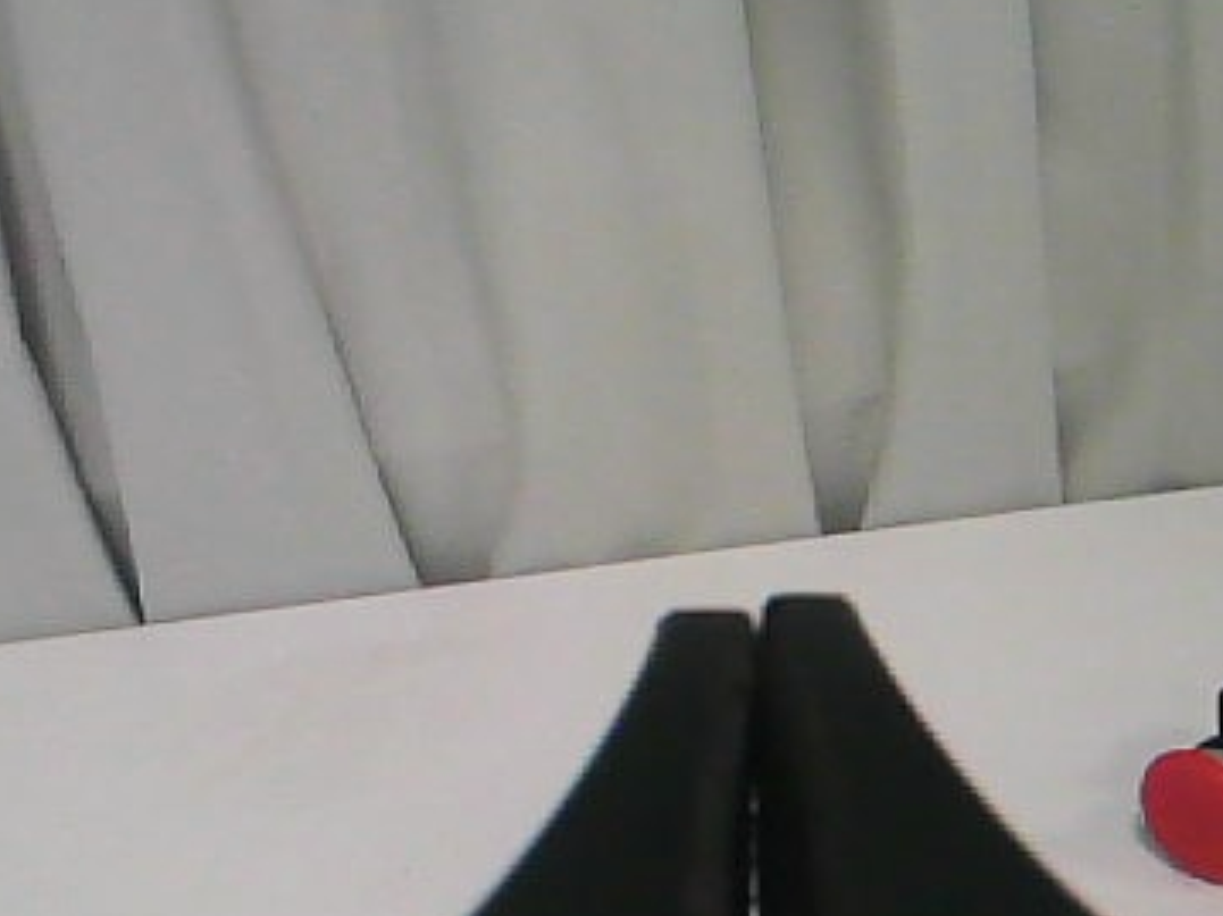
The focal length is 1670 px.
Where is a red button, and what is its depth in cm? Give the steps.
Position in the image: (1207, 805)
Opposite edges: (1207, 750), (1207, 880)
Span in the image = 880 - 750 = 130 px
Actual span ~ 3.6 cm
Depth = focal length * actual span / span in the image = 1670 * 3.6 / 130 = 46.2 cm
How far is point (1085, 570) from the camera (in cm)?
65.0
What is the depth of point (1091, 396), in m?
0.687
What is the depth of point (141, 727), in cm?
61.0
